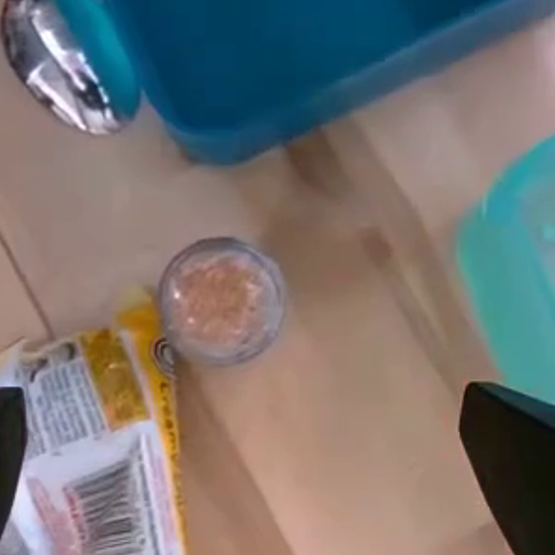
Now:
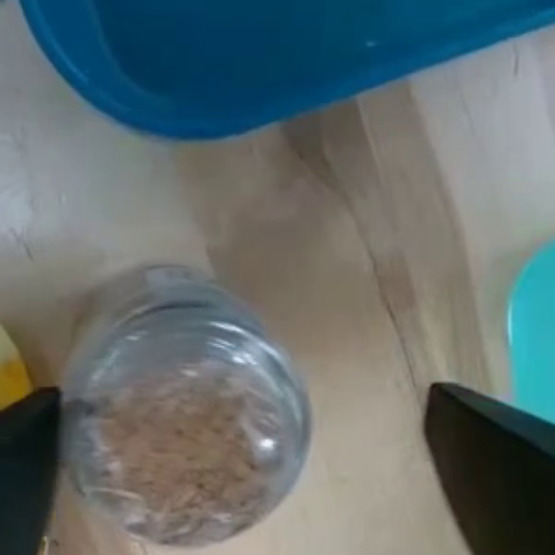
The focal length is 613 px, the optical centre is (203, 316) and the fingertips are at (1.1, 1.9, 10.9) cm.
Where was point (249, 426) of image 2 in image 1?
[248, 284]
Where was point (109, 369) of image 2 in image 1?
[181, 262]
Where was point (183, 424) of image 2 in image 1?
[216, 283]
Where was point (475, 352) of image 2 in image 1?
[446, 295]
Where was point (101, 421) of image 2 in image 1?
[178, 282]
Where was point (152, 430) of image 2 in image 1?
[200, 286]
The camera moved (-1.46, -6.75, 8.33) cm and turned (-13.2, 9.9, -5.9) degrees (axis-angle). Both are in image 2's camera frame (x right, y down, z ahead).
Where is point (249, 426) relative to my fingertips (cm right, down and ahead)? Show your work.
Match in image 1: (248, 284)
Lens distortion: small
Corrected for the turn = (248, 284) rotated by (13.2, -9.9, 5.9) degrees = (152, 137)
Shift in y = 137 - 426 = -289 px
Pixels from centre = 137 - 316 = -179 px
Depth = (focal length · move down - pixels from centre · move ahead) / shift = (613 · (-6.75) - (-179) · 8.33) / (-289) = (-4137.75 - (-1491.07)) / (-289) = -2646.68 / (-289) = 9.2 cm
Right of the camera = (x - centre x) · depth / focal length = (249 - 203) · 9.2 / 613 = 0.7 cm
Down from the camera = (y - centre y) · depth / focal length = (426 - 316) · 9.2 / 613 = 1.7 cm
Offset = (right, down, depth) - fingertips = (0.7, 1.7, 9.2) - (1.1, 1.9, 10.9) = (-0.4, -0.2, -1.7) cm
Between the fingers? yes
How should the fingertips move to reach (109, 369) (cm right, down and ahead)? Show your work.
Match in image 1: (181, 262)
Lens distortion: small
Corrected for the turn = (181, 262) rotated by (13.2, -9.9, 5.9) degrees = (83, 103)
Shift in y = 103 - 369 = -266 px
Pixels from centre = 103 - 316 = -213 px
Depth = (focal length · move down - pixels from centre · move ahead) / shift = (613 · (-6.75) - (-213) · 8.33) / (-266) = (-4137.75 - (-1774.29)) / (-266) = -2363.46 / (-266) = 8.9 cm
Right of the camera = (x - centre x) · depth / focal length = (109 - 203) · 8.9 / 613 = -1.4 cm
Down from the camera = (y - centre y) · depth / focal length = (369 - 316) · 8.9 / 613 = 0.8 cm
Offset = (right, down, depth) - fingertips = (-1.4, 0.8, 8.9) - (1.1, 1.9, 10.9) = (-2.5, -1.1, -2.0) cm
Between the fingers? maybe
